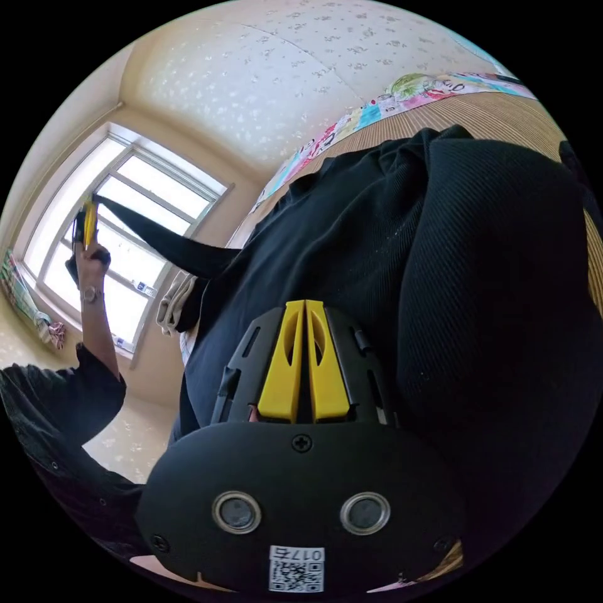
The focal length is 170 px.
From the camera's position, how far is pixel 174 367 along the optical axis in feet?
4.39

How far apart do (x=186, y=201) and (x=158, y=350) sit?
5.117ft

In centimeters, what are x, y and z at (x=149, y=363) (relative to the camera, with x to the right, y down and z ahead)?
(-142.4, 51.4, 120.3)

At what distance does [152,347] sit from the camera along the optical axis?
1220 mm

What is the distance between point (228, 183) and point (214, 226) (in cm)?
55.1

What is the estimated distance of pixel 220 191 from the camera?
5.124 feet

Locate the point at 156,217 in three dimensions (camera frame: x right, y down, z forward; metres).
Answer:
(-1.511, -0.926, 1.280)

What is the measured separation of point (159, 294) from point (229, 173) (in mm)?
1459

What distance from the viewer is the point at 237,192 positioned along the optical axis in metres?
1.58

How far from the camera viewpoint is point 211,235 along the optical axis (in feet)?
4.86

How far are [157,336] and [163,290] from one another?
1.371 ft

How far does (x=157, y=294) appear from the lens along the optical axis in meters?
1.25

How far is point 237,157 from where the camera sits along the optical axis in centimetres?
140.0

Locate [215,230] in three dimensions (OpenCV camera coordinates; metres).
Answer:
(-0.854, -0.759, 1.498)

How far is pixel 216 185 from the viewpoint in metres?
1.49

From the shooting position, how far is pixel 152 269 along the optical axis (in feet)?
4.33
